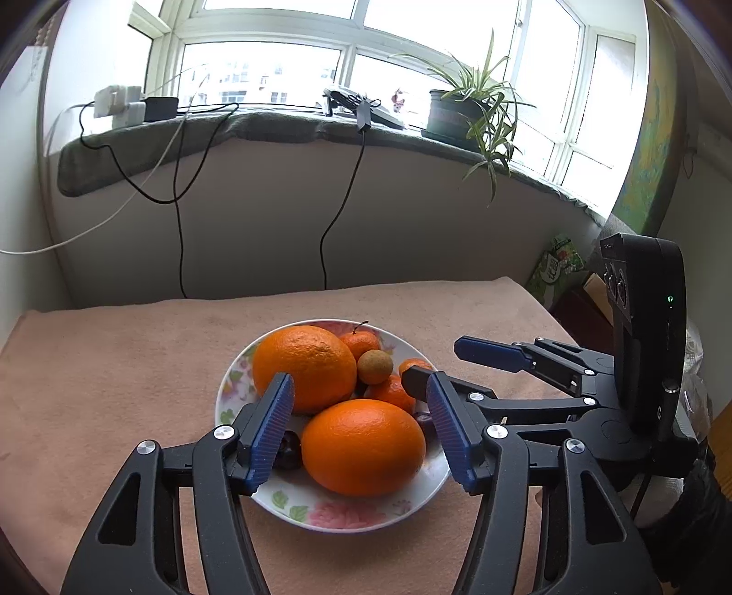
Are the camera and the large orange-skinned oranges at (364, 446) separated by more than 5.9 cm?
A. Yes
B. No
A
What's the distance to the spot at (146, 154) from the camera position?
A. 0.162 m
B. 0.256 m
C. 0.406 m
B
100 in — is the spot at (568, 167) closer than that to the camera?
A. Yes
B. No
A
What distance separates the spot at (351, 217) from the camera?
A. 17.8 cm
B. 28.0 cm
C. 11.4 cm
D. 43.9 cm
D
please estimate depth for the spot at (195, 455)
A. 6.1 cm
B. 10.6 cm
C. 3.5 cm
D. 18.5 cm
A
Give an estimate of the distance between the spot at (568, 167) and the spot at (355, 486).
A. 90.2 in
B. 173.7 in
A
